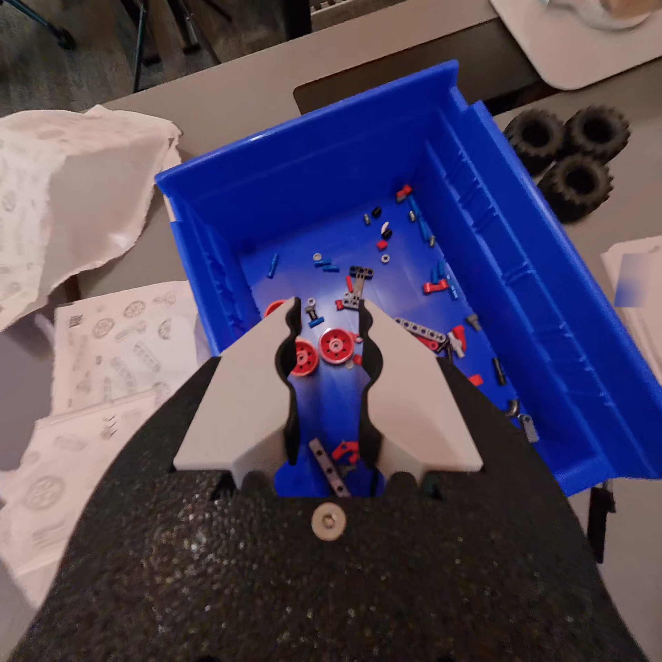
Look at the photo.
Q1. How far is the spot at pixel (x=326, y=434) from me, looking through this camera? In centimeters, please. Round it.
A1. 24 centimeters

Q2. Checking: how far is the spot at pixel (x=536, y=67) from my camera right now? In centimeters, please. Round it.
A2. 30 centimeters

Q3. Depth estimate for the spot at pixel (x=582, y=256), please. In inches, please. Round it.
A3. 10 inches

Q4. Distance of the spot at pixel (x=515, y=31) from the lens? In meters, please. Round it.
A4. 0.31 meters

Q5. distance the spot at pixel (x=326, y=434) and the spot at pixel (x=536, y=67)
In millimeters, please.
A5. 437 millimeters

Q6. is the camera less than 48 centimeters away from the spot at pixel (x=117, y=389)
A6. yes

